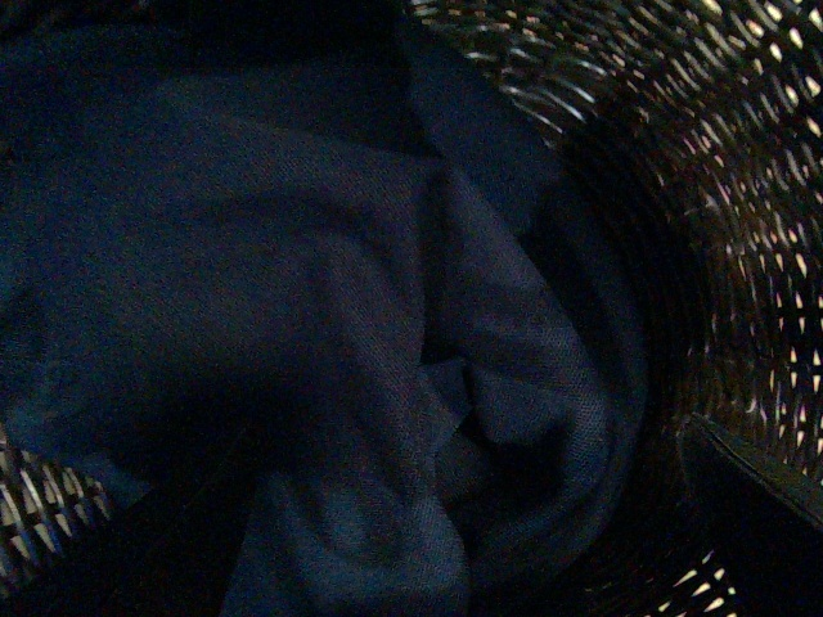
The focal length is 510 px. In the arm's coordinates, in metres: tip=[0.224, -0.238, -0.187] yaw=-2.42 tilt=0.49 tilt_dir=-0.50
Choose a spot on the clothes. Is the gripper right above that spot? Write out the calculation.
Clothes: pixel (320, 297)
Spot straight below the gripper: (469, 383)
Offset right in the image ≈ -0.033 m
Offset up in the image ≈ 0.025 m
Image right, in the arm's axes = (cos(yaw), sin(yaw)) = (cos(-2.42), sin(-2.42)) = (-0.751, -0.661)
Image up, in the arm's axes = (-sin(yaw), cos(yaw)) = (0.661, -0.751)
Move = offset right * image right + offset up * image up = -0.033 * (-0.751, -0.661) + 0.025 * (0.661, -0.751) = (0.041, 0.003) m
Target = tip + move = (0.224, -0.238) + (0.041, 0.003) = (0.265, -0.235) m
Distance to move = sqrt(0.041^2 + 0.003^2) = 0.041 m
Lined up (within 0.02 m)? 0.041 >= 0.02, so no
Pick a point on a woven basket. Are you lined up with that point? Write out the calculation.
Woven basket: pixel (722, 193)
Spot straight below the gripper: (469, 383)
Offset right in the image ≈ 0.105 m
Offset up in the image ≈ 0.071 m
Image right, in the arm's axes = (cos(yaw), sin(yaw)) = (cos(-2.42), sin(-2.42)) = (-0.751, -0.661)
Image up, in the arm's axes = (-sin(yaw), cos(yaw)) = (0.661, -0.751)
Move = offset right * image right + offset up * image up = 0.105 * (-0.751, -0.661) + 0.071 * (0.661, -0.751) = (-0.032, -0.123) m
Target = tip + move = (0.224, -0.238) + (-0.032, -0.123) = (0.192, -0.361) m
Distance to move = sqrt((-0.032)^2 + (-0.123)^2) = 0.127 m
Lined up (within 0.02 m)? 0.127 >= 0.02, so no
